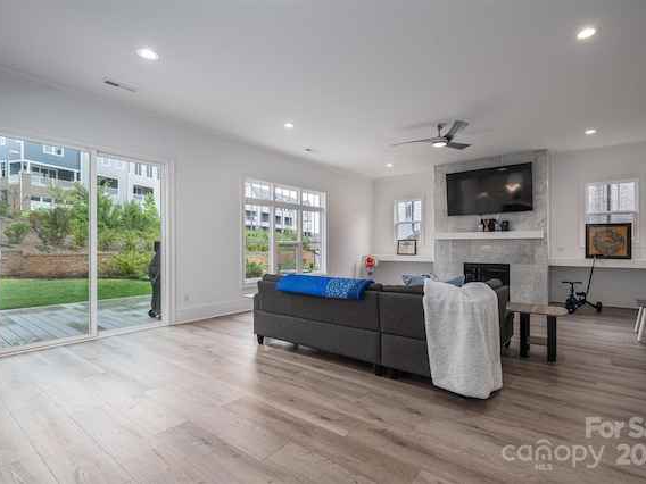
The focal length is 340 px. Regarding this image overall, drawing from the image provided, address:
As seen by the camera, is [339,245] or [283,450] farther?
[339,245]

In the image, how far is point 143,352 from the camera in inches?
145

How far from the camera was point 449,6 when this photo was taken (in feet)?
7.98

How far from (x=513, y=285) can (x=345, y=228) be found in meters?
3.75

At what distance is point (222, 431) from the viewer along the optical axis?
2116mm

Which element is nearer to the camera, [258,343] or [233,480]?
[233,480]

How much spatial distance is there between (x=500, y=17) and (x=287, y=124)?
10.1 ft

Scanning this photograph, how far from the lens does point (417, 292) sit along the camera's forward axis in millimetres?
2782

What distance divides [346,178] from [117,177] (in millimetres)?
4895

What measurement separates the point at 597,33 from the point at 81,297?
19.2 feet

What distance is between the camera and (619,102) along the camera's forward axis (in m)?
4.02

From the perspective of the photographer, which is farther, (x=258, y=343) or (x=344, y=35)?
(x=258, y=343)

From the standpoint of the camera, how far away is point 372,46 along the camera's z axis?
2.97m

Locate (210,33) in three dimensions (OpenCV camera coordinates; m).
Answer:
(-0.92, -1.72, 2.85)

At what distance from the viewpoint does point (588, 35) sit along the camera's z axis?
2.71 m

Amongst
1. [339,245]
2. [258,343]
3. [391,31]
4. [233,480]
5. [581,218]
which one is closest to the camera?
[233,480]

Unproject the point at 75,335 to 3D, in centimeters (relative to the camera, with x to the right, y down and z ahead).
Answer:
(-287, 109, 412)

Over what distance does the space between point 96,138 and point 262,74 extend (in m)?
2.26

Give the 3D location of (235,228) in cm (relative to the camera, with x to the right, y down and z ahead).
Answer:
(-143, -22, 574)

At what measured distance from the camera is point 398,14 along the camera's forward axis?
2540mm

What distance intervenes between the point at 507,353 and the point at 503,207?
386cm

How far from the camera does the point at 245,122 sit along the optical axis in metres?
4.93

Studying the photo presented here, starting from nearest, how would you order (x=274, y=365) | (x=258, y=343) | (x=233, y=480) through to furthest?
(x=233, y=480)
(x=274, y=365)
(x=258, y=343)
